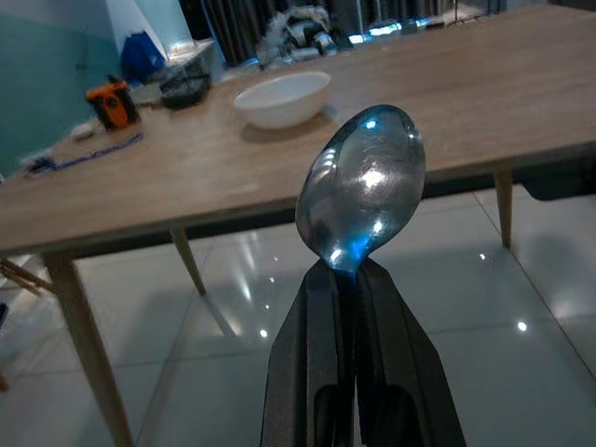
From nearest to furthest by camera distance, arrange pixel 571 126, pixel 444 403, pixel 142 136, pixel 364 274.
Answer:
pixel 444 403, pixel 364 274, pixel 571 126, pixel 142 136

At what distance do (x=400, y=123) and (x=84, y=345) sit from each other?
780mm

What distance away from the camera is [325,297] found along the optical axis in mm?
81

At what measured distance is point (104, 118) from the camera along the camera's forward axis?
0.81 meters

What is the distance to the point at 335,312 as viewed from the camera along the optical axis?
0.08 meters

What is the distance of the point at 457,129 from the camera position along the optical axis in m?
0.40

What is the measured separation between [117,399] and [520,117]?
35.00 inches

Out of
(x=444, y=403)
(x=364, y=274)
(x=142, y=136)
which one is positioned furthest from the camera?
(x=142, y=136)

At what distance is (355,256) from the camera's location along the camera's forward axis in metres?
0.10

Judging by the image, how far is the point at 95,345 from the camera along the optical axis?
2.388ft

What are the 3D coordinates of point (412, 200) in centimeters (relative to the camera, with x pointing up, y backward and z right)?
(0.6, -11.4, 3.4)

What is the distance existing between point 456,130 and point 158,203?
34.4cm

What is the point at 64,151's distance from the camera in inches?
31.10

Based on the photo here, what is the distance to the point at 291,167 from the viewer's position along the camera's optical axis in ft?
1.41

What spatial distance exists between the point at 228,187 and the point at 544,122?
0.33 metres

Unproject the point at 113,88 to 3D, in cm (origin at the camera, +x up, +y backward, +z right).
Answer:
(27.7, -79.6, -39.0)

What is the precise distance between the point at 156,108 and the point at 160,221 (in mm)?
600

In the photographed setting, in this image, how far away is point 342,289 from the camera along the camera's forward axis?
0.326ft

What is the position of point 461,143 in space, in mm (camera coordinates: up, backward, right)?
(75, -374, 162)

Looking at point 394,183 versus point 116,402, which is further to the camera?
point 116,402

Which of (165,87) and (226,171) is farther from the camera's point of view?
(165,87)

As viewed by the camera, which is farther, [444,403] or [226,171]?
[226,171]

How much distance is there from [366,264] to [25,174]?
835 millimetres
